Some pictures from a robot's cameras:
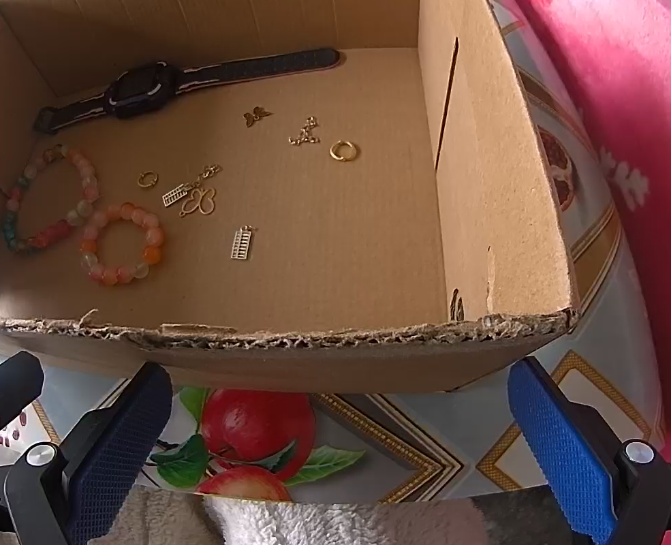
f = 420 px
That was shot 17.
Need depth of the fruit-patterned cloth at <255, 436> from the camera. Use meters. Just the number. 0.169
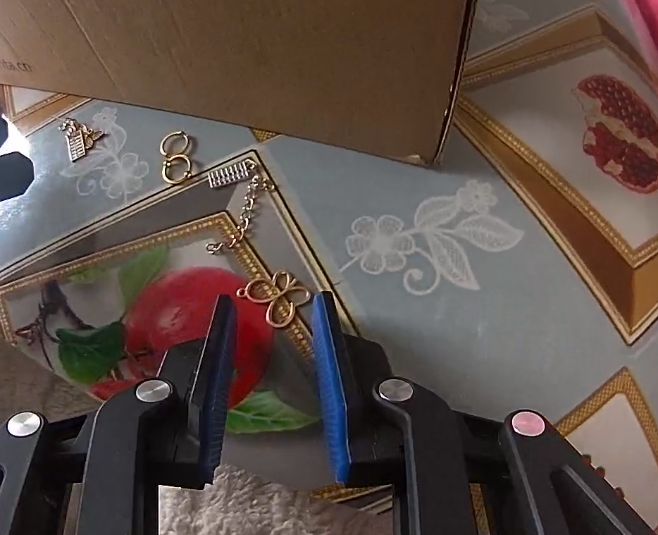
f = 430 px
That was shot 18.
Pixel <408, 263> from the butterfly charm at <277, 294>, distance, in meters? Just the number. 0.043
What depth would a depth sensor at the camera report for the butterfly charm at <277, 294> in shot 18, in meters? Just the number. 0.138
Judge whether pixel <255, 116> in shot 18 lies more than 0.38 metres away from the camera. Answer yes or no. No.
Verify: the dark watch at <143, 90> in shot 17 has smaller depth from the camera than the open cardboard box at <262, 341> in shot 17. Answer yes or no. No.
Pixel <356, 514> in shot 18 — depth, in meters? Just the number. 0.113
